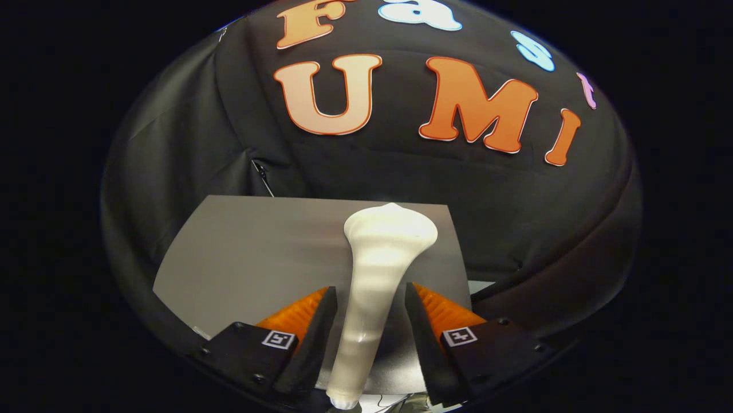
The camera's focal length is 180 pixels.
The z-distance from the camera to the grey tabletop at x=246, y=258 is 18.4 cm.
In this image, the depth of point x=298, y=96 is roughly 46.5 cm.
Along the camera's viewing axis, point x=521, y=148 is 42.7 cm out.
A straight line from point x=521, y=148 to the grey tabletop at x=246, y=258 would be 76.5 cm long.
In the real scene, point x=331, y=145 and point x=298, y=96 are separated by 25.3 cm, point to point.
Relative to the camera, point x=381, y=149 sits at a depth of 59.3 cm.
